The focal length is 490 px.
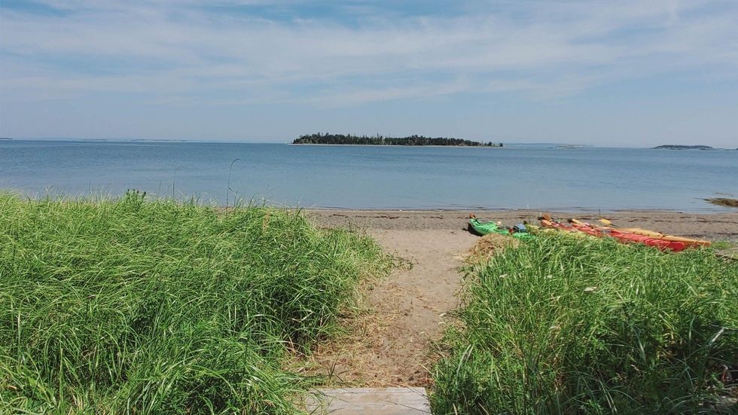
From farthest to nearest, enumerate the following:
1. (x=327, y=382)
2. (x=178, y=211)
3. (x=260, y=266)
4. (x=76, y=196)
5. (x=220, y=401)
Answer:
1. (x=76, y=196)
2. (x=178, y=211)
3. (x=260, y=266)
4. (x=327, y=382)
5. (x=220, y=401)

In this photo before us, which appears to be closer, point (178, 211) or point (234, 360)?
point (234, 360)

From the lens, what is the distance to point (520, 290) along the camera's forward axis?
4480 mm

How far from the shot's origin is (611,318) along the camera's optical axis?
359 centimetres

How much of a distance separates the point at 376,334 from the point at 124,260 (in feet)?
7.75

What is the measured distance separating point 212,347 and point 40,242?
2.74 m

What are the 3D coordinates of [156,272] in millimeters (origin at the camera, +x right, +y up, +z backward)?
(-1783, -543, -4141)

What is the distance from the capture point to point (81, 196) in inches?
304

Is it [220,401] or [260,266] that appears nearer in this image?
[220,401]

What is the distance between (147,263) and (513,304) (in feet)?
10.5

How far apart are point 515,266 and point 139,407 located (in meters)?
3.80

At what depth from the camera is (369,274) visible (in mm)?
6086

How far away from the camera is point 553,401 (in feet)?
9.72

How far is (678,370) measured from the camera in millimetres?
3102

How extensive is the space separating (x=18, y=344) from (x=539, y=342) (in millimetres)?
3548

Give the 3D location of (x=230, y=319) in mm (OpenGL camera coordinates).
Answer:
(-1057, -858, -3779)

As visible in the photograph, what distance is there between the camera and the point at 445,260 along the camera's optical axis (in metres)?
7.66

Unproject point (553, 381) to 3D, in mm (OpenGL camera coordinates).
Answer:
(1190, -1119, -3180)

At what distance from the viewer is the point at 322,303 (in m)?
4.53

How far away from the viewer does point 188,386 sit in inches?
112

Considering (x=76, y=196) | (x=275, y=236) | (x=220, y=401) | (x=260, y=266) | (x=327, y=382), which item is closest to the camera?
(x=220, y=401)

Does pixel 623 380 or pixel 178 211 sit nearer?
pixel 623 380

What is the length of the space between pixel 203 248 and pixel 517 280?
3095 millimetres
